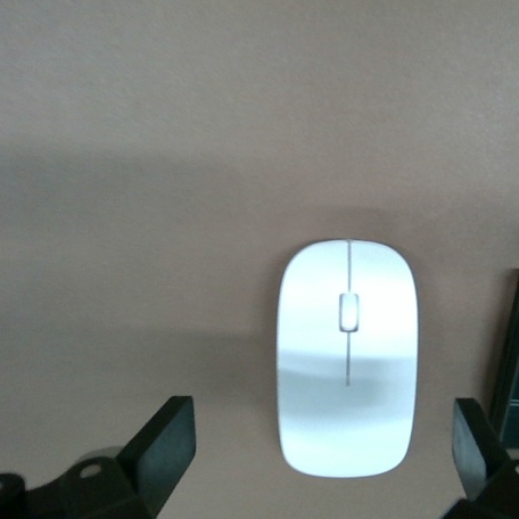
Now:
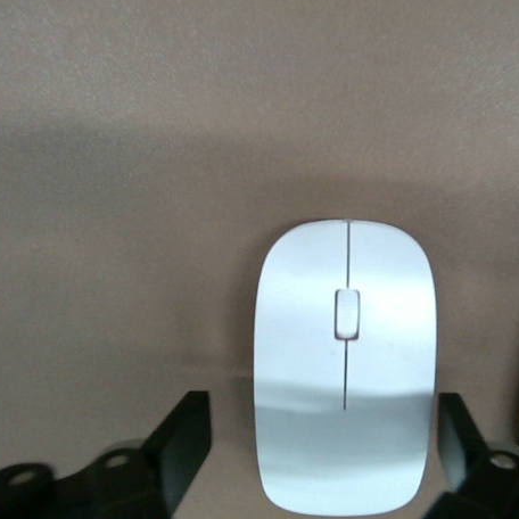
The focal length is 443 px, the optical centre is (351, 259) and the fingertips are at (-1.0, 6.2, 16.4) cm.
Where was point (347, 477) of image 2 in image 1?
[350, 441]
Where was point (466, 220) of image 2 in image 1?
[440, 238]
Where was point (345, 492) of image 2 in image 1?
[348, 454]
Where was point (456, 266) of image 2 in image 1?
[434, 275]
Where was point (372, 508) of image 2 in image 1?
[369, 470]
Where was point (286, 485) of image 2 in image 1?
[302, 448]
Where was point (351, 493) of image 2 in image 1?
[353, 455]
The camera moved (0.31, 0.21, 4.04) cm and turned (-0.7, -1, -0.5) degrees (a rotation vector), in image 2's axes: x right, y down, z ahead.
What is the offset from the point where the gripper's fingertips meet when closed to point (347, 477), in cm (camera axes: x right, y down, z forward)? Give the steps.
Match in image 1: (350, 441)
Lens distortion: small
With the camera's turn undone = (350, 441) rotated by (0.7, 1, 0.5) degrees = (356, 435)
Disparity in y = 435 - 477 = -42 px
Pixels from centre = 435 - 259 = 176 px
Depth = (focal length * move down - pixels from centre * move ahead) / disparity = (443 * 0.21 - 176 * 4.04) / (-42) = (93.03 - 711.04) / (-42) = -618.01 / (-42) = 14.7 cm
Right of the camera = (x - centre x) * depth / focal length = (347 - 351) * 14.7 / 443 = -0.1 cm
Down from the camera = (y - centre y) * depth / focal length = (477 - 259) * 14.7 / 443 = 7.2 cm
Offset = (right, down, depth) - fingertips = (-0.1, 7.2, 14.7) - (-1.0, 6.2, 16.4) = (0.9, 1.0, -1.7) cm
Between the fingers? yes
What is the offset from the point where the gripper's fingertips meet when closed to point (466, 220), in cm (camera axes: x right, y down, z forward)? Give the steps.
Match in image 1: (440, 238)
Lens distortion: small
With the camera's turn undone = (440, 238) rotated by (0.7, 1, 0.5) degrees = (448, 233)
Disparity in x = 448 - 466 = -18 px
Pixels from centre = 448 - 351 = 97 px
Depth = (focal length * move right - pixels from centre * move ahead) / disparity = (443 * 0.31 - 97 * 4.04) / (-18) = (137.33 - 391.88) / (-18) = -254.55 / (-18) = 14.1 cm
Right of the camera = (x - centre x) * depth / focal length = (466 - 351) * 14.1 / 443 = 3.7 cm
Down from the camera = (y - centre y) * depth / focal length = (220 - 259) * 14.1 / 443 = -1.2 cm
Offset = (right, down, depth) - fingertips = (3.7, -1.2, 14.1) - (-1.0, 6.2, 16.4) = (4.7, -7.4, -2.3) cm
Between the fingers? no
